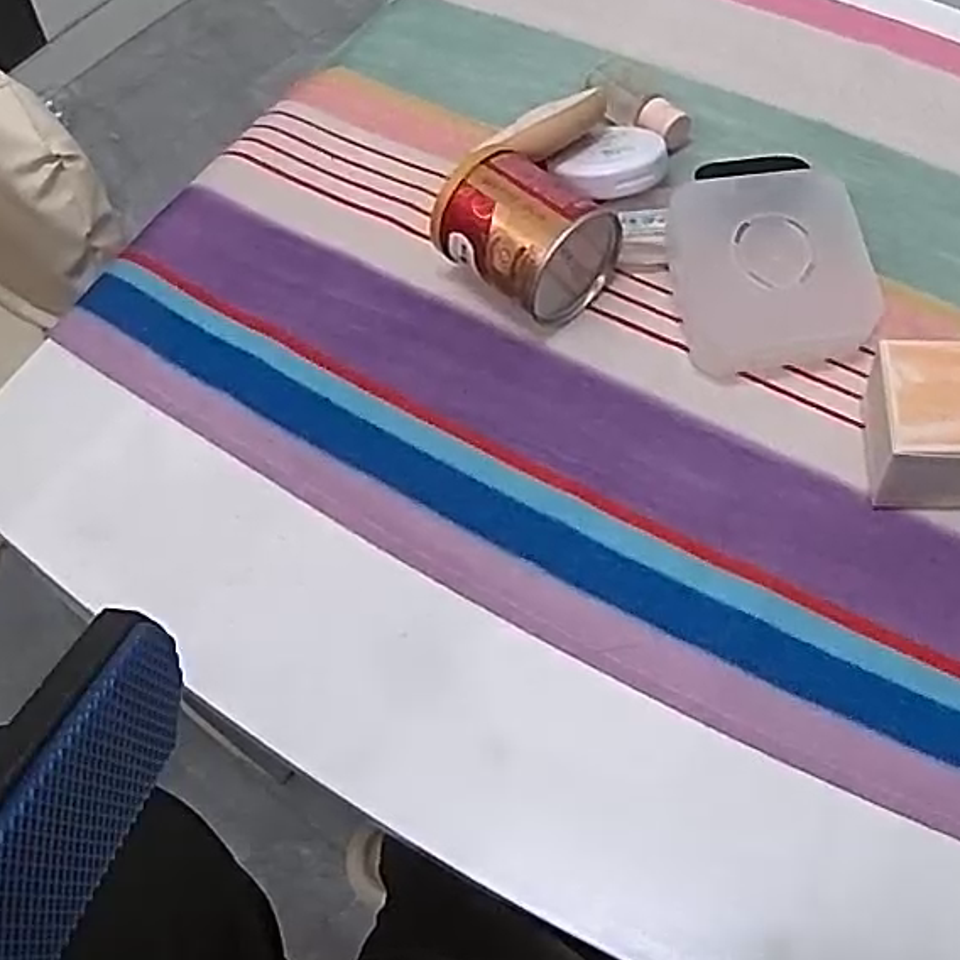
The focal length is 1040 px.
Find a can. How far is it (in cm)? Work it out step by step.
Location: (512, 218)
Edge pixels: (449, 177), (601, 285)
Apparent span = sqrt((601 - 449)^2 + (285 - 177)^2) = 186 px
Actual span: about 7.8 cm
Depth = focal length * actual span / apparent span = 1040 * 7.8 / 186 = 43.6 cm
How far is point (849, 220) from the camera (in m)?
0.430
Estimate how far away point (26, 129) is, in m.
0.457
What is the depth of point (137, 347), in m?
0.443
